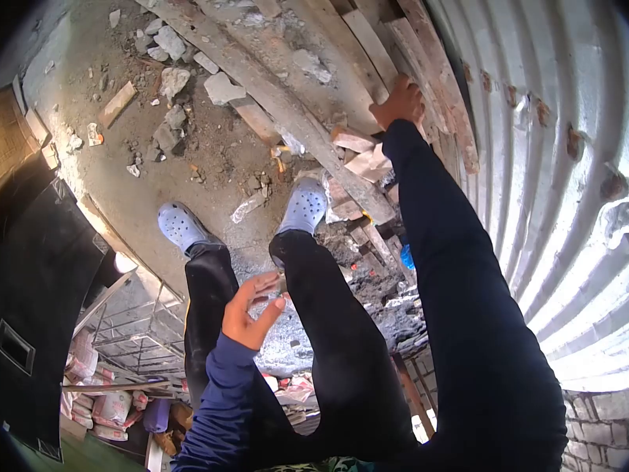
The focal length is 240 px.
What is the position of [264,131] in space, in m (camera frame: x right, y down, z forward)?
(-0.127, -0.261, 0.557)

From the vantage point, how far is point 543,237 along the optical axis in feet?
0.966

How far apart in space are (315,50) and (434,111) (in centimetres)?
30.7

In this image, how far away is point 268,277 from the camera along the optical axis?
368 mm

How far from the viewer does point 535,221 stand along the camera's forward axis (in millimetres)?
313

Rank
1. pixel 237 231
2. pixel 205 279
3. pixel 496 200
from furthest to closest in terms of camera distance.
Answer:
pixel 237 231, pixel 205 279, pixel 496 200

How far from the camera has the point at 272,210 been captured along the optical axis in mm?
752

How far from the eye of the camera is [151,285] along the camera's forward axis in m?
0.836

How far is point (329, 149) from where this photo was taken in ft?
1.931

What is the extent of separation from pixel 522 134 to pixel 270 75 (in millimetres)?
524

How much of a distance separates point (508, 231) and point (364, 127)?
458mm

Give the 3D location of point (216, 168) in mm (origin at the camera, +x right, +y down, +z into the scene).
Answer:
(-278, -189, 626)

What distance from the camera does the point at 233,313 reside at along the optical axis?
1.057 feet

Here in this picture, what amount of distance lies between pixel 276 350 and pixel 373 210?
1106 millimetres

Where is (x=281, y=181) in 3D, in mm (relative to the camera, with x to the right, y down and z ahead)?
(-99, -160, 698)

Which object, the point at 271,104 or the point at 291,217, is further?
the point at 291,217

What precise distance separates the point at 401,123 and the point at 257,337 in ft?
1.499

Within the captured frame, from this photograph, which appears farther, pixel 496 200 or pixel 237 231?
pixel 237 231

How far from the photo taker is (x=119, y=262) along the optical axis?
694 millimetres

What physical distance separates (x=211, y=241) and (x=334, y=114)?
0.525 meters

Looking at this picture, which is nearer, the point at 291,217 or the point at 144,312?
the point at 291,217

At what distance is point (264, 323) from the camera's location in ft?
1.062

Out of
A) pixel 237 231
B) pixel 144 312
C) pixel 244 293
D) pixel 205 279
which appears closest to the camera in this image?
pixel 244 293
